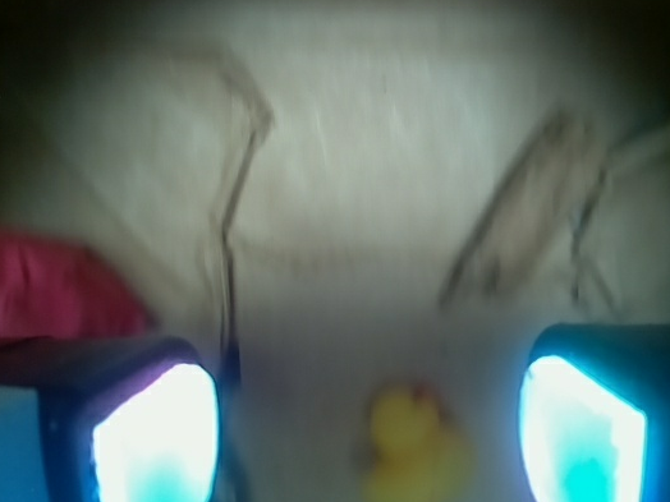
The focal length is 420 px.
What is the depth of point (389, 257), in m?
0.12
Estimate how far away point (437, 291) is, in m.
0.12
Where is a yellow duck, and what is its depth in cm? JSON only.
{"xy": [422, 469], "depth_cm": 12.5}
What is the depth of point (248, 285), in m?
0.12
